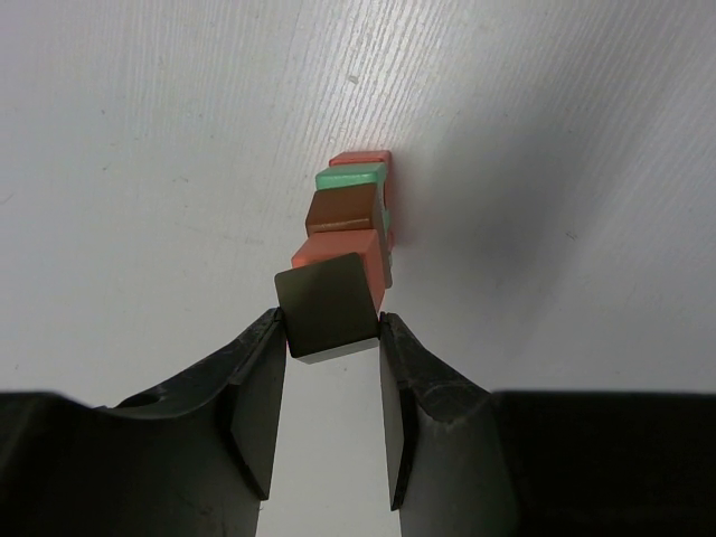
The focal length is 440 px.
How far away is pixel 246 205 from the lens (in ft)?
0.936

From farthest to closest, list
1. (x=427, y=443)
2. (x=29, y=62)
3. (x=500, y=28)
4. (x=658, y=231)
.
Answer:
(x=29, y=62) → (x=658, y=231) → (x=500, y=28) → (x=427, y=443)

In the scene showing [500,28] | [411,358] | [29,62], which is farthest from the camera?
[29,62]

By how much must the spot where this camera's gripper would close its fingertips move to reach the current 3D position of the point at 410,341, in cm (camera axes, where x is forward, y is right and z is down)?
(-3.7, 2.1, 0.1)

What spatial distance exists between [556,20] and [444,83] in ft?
0.195

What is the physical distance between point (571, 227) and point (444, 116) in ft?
0.315

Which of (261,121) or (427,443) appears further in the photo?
(261,121)

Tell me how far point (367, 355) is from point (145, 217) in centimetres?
18.2

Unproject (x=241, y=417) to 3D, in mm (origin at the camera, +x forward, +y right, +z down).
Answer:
(85, -21, 28)

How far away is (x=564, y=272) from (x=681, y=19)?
134 mm

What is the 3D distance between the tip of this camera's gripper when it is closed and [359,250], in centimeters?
3.2

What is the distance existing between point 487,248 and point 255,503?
206 mm

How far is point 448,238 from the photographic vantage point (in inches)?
10.53

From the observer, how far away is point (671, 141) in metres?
0.224

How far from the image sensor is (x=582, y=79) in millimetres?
222

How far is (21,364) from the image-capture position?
1.262 feet

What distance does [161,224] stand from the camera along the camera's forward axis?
11.95 inches

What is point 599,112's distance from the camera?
8.88 inches

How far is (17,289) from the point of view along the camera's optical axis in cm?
35.2

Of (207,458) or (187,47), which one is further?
(187,47)

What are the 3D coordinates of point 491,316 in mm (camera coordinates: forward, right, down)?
(281, 91, 28)

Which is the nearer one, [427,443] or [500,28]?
[427,443]

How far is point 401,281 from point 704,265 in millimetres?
171

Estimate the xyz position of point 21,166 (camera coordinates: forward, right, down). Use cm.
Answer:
(30.7, -23.2, -7.5)

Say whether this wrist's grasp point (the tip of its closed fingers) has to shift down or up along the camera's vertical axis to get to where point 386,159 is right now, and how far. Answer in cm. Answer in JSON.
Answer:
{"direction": "up", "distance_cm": 7.9}

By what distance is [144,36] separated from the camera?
0.843ft

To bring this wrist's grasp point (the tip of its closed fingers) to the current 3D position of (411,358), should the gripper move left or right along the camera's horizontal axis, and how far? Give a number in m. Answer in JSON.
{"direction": "right", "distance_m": 0.019}
